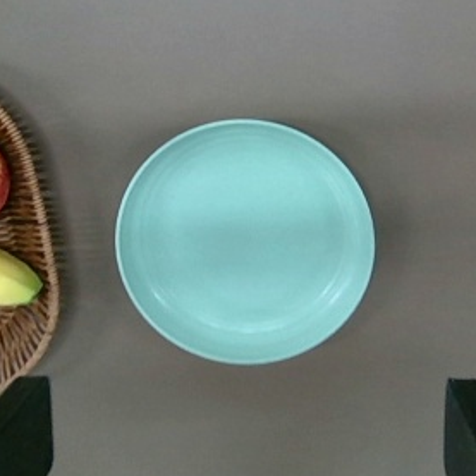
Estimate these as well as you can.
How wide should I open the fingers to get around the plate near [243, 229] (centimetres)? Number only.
19.7
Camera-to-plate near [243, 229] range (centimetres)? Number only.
52.9
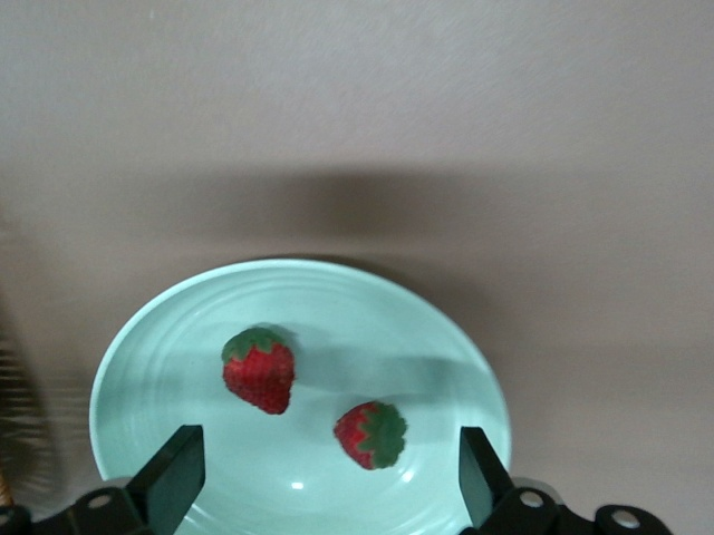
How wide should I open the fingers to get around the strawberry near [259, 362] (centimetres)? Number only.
3.0
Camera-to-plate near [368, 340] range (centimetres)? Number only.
20.7
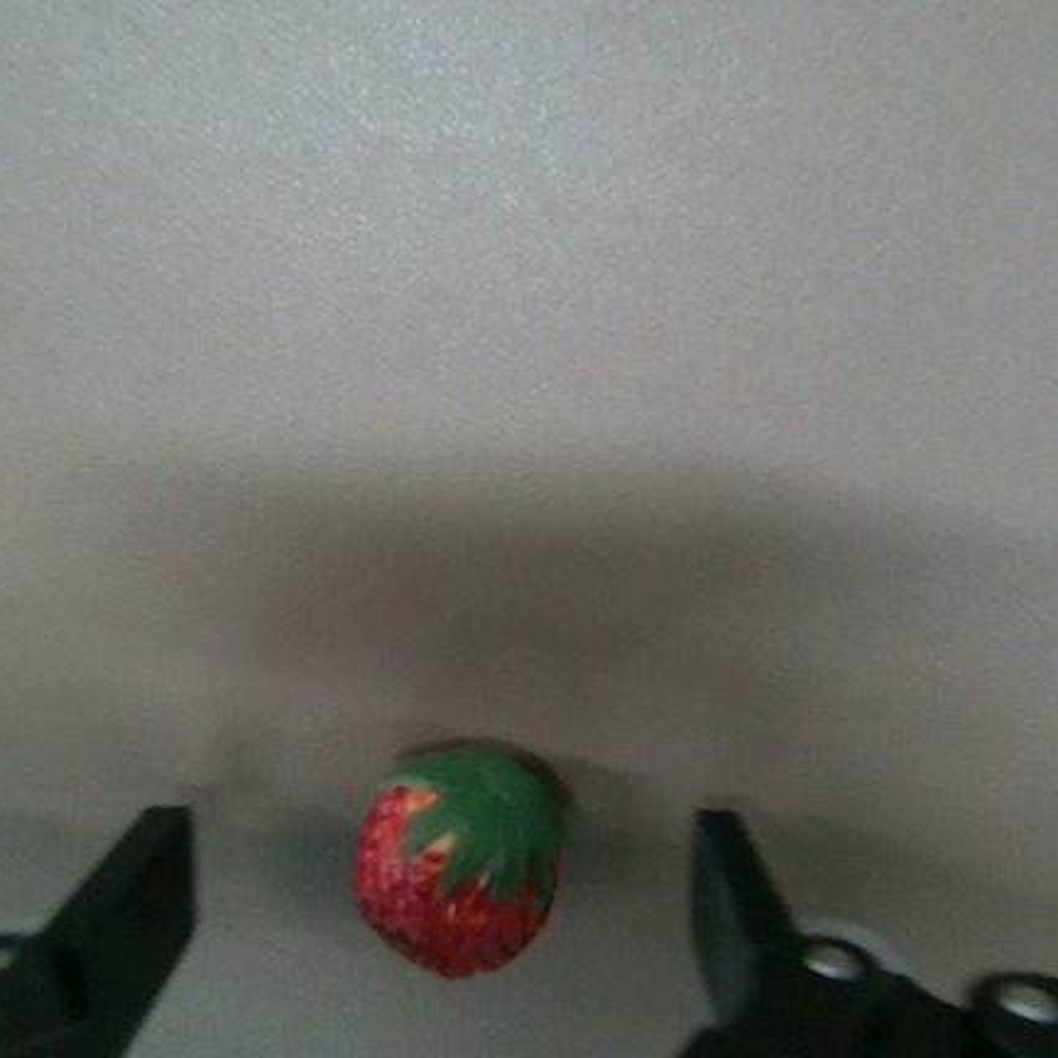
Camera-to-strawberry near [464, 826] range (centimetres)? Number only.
13.6
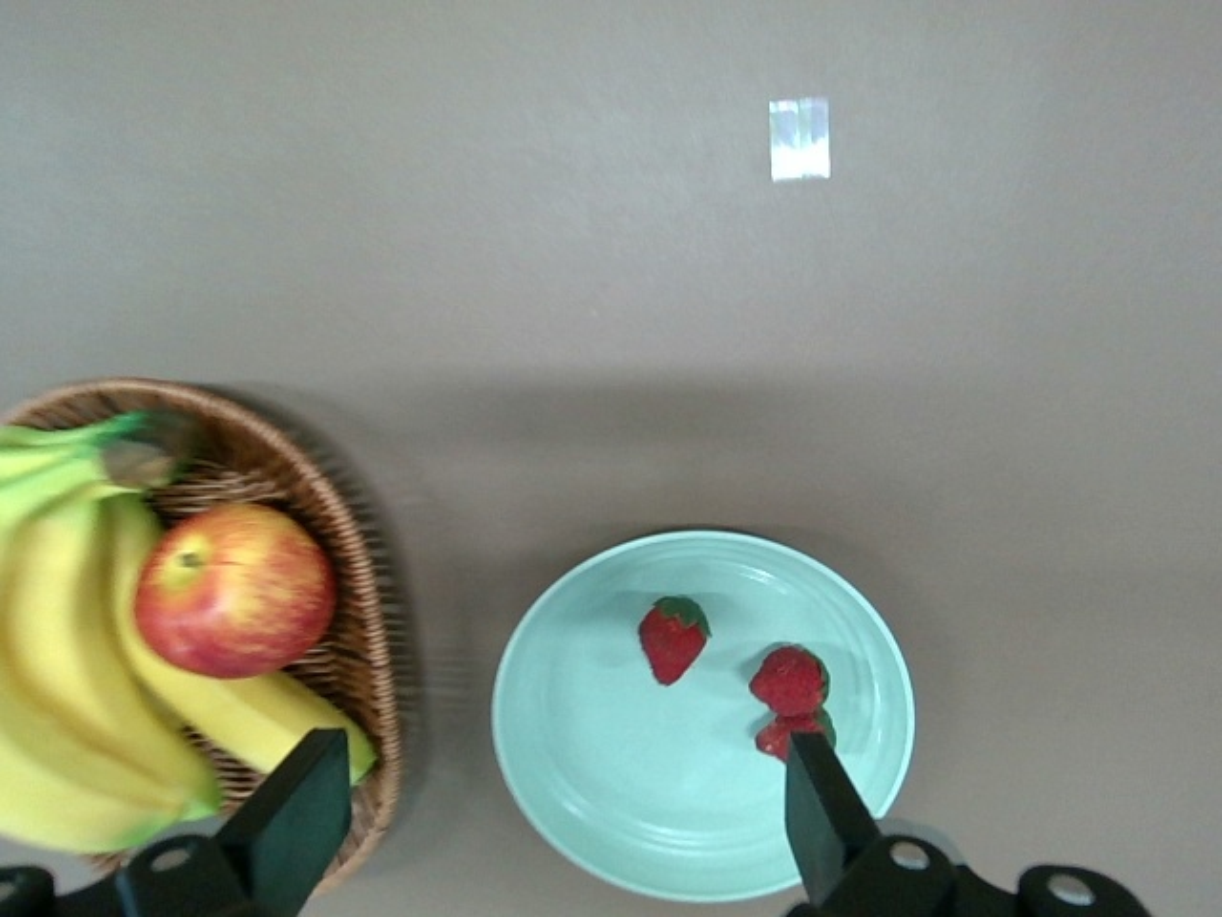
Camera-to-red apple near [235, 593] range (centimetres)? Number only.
29.4
